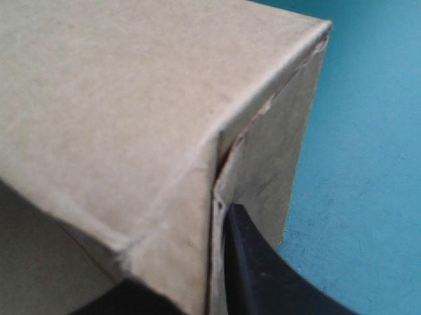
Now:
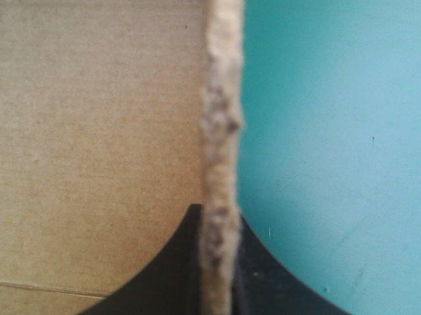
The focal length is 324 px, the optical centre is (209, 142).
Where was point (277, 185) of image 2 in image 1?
[375, 174]
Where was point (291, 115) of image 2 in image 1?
[386, 94]
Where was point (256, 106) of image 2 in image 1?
[335, 79]
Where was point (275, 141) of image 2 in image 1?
[366, 120]
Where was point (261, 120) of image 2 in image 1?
[344, 95]
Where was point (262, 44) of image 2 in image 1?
[339, 19]
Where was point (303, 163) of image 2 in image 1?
[411, 150]
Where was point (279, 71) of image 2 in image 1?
[364, 46]
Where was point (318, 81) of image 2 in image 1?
[417, 62]
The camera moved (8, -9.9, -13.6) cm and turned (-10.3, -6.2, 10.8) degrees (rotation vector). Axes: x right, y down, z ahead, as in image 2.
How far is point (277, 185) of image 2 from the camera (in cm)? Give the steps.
In image 1: (375, 174)
Lens distortion: small
Corrected for the turn = (375, 174) rotated by (10.3, 6.2, -10.8) degrees = (421, 79)
Shift in x = 421 - 277 = 144 px
Pixels from centre = 421 - 209 = 212 px
Depth = (focal length × move right - pixels from centre × move ahead) / shift = (324 × 8 - 212 × (-13.6)) / 144 = (2592 - (-2883.2)) / 144 = 5475.2 / 144 = 38.0 cm
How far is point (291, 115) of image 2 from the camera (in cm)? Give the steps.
In image 1: (386, 94)
Lens distortion: small
Corrected for the turn = (386, 94) rotated by (10.3, 6.2, -10.8) degrees = (426, -14)
Shift in x = 426 - 291 = 135 px
Pixels from centre = 426 - 209 = 217 px
Depth = (focal length × move right - pixels from centre × move ahead) / shift = (324 × 8 - 217 × (-13.6)) / 135 = (2592 - (-2951.2)) / 135 = 5543.2 / 135 = 41.1 cm
